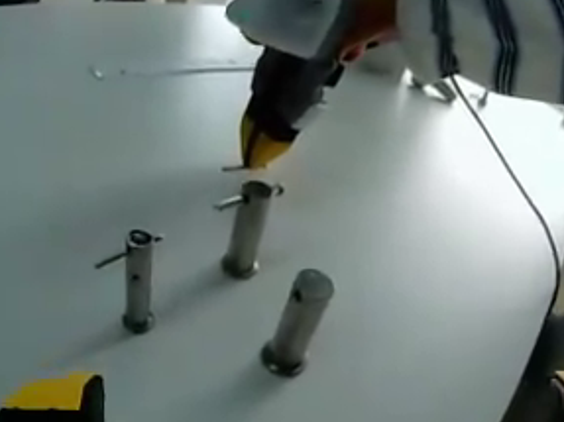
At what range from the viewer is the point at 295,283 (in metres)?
0.20

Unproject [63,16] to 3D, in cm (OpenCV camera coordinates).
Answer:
(-49.0, -41.9, 75.7)

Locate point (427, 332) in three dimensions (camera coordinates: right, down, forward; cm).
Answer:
(10.2, 8.7, 27.4)

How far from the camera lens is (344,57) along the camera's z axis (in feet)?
1.04

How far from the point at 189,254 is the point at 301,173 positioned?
0.17 meters

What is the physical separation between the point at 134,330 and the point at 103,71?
1.445 ft

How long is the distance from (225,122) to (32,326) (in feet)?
1.10

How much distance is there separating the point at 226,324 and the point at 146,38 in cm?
65.7

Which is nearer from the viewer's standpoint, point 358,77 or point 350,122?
point 350,122

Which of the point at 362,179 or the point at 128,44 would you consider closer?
the point at 362,179

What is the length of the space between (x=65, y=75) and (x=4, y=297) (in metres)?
0.38

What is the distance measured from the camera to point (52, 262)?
24.0cm

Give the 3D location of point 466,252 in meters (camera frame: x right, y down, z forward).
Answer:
(0.180, 0.041, 0.379)

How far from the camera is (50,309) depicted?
0.21 m

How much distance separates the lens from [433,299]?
308mm

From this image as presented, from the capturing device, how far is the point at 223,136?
0.45 meters

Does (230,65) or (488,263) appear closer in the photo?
(488,263)

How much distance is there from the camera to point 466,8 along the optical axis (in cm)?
23.9

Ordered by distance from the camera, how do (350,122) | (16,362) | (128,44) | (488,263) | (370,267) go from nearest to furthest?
(16,362) → (370,267) → (488,263) → (350,122) → (128,44)

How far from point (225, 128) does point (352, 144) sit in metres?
0.17

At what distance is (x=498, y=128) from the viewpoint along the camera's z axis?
34.43 inches

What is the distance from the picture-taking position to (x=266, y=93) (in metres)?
0.35

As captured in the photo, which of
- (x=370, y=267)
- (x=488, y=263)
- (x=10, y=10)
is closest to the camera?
(x=370, y=267)
